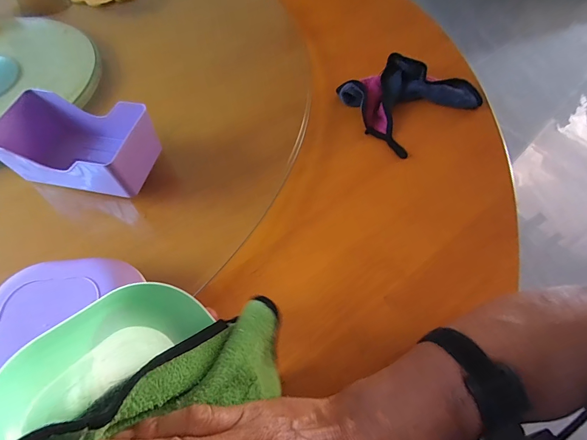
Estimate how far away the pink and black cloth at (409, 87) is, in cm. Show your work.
Endpoints: (378, 138), (464, 79)
Actual size ≈ 15.0 cm
Apparent size = √((464 − 378)² + (138 − 79)²) = 104 px
Focal length ≈ 320 px
Depth = focal length × actual size ÷ apparent size = 320 × 15.0 ÷ 104 = 46.2 cm
